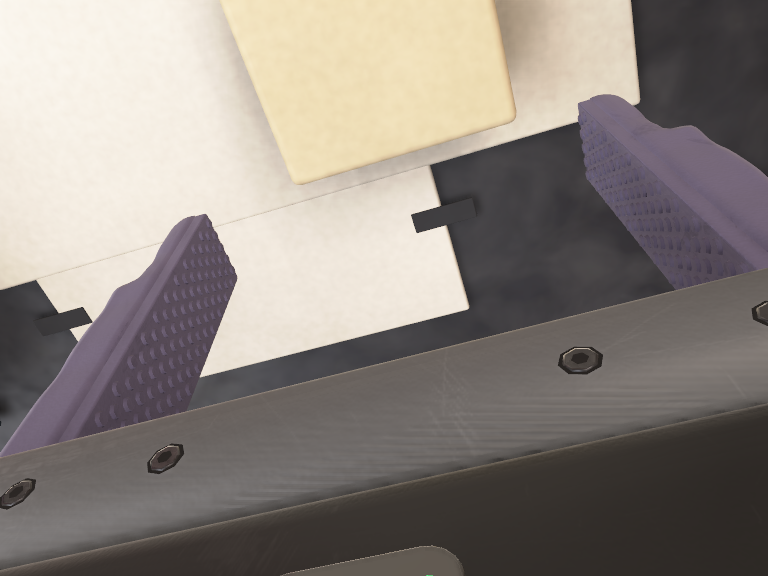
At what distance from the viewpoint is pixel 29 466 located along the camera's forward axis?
0.270ft

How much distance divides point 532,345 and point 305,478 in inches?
1.18

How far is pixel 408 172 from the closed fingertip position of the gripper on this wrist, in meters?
0.149

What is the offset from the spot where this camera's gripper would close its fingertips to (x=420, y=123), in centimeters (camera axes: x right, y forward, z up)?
(1.2, 7.0, 4.1)

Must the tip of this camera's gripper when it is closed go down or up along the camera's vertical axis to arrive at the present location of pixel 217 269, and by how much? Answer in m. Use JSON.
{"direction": "down", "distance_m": 0.022}

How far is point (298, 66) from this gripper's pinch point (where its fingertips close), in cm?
9.2

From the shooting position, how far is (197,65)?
0.300 meters

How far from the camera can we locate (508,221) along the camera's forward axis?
1.140 ft

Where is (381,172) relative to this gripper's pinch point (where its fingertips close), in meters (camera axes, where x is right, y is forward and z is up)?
(-0.005, 0.144, 0.034)

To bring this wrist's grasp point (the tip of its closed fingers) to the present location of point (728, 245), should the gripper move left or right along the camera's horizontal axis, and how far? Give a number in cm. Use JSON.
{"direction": "right", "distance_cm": 5.1}

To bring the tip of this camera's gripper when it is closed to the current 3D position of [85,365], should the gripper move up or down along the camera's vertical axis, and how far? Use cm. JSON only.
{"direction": "down", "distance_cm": 4.3}

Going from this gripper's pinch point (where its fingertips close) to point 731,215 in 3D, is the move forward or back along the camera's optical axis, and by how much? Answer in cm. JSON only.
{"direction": "back", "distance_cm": 8.3}

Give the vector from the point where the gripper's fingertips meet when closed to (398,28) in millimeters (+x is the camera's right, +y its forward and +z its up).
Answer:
(2, 52, 72)

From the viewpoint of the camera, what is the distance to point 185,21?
0.290m

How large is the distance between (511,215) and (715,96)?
117 millimetres

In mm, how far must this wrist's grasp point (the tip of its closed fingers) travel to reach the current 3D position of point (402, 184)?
151

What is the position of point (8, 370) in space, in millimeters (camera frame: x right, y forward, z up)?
(-244, 401, -54)

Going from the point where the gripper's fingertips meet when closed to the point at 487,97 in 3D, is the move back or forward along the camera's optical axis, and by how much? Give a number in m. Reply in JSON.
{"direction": "forward", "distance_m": 0.065}

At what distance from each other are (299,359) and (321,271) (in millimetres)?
69

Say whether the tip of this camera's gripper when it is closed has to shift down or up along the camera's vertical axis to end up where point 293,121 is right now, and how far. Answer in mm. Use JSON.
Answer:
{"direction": "up", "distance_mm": 41}
